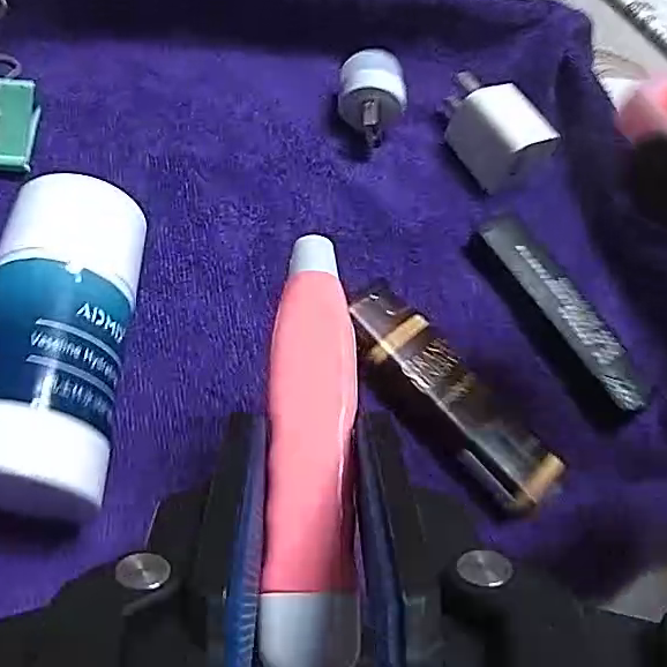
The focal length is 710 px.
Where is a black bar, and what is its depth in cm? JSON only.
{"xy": [562, 319], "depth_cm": 20.7}
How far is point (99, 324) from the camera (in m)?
0.14
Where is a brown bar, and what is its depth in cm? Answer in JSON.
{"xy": [452, 382], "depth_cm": 18.3}
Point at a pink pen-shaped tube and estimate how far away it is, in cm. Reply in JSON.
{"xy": [310, 411], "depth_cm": 11.9}
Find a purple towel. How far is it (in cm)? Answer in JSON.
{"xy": [204, 99], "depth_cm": 23.5}
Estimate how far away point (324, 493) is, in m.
0.11
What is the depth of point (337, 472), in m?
0.11
